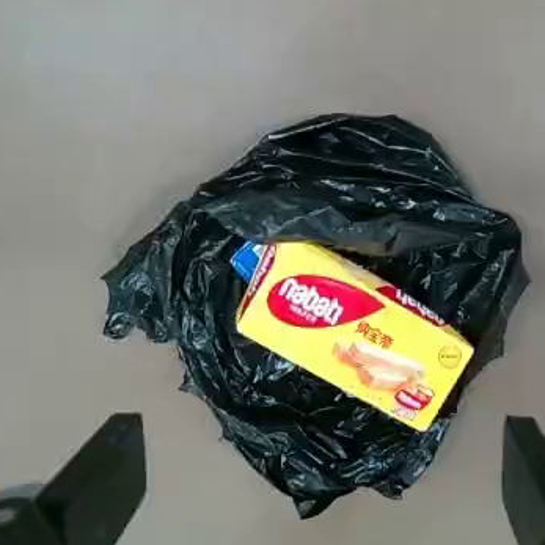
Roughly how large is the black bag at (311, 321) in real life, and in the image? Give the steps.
True size ≈ 33.2 cm
Endpoints: (220, 419), (454, 169)
Size in pixels = √((454 − 220)² + (419 − 169)²) = 342 px
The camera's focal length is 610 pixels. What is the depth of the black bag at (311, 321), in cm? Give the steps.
Distance from the camera = focal length × true size ÷ size in pixels = 610 × 33.2 ÷ 342 = 59.2 cm
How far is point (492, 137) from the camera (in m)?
0.599
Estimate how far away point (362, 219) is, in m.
0.572
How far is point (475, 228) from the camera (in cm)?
57.8
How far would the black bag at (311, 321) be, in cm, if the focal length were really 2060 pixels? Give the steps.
Distance from the camera = focal length × true size ÷ size in pixels = 2060 × 33.2 ÷ 342 = 200.0 cm
